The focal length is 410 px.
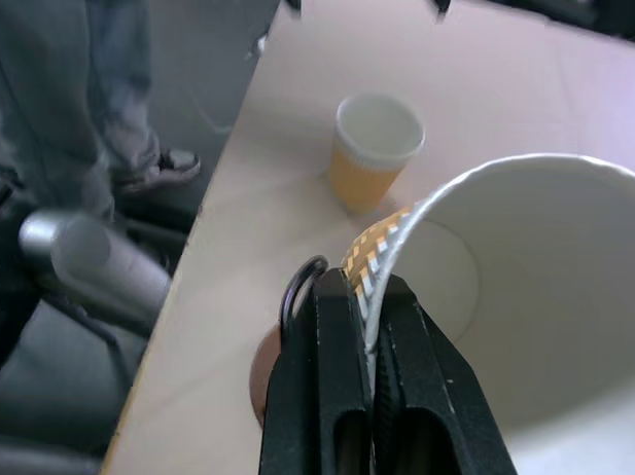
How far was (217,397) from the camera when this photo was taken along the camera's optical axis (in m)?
0.276

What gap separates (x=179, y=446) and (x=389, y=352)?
0.247m

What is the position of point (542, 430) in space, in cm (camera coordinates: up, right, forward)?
(-5.6, 6.5, 11.7)

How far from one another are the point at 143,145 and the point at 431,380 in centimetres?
101.4

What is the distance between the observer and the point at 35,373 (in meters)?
0.853

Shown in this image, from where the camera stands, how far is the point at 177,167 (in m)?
1.042

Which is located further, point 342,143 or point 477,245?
point 342,143

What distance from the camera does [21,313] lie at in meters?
0.368

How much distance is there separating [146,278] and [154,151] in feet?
1.976

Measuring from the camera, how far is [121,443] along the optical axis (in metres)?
0.253

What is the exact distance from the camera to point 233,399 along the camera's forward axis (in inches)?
10.91

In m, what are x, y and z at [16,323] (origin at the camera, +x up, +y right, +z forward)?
(-0.078, -0.274, 0.360)

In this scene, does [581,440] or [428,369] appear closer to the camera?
[428,369]

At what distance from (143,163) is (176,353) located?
2.613 feet

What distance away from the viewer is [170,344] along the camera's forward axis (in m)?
0.287

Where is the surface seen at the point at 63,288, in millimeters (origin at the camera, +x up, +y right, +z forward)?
(-53, -262, 410)

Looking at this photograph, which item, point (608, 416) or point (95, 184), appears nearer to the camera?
point (608, 416)

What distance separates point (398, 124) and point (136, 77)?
0.751m

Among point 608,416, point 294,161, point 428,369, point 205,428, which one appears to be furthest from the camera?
point 294,161

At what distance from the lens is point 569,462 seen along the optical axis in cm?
11.0

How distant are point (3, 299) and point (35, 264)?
0.044m

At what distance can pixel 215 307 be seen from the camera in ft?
1.005

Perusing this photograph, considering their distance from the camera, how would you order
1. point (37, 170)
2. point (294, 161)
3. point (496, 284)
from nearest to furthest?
point (496, 284)
point (294, 161)
point (37, 170)
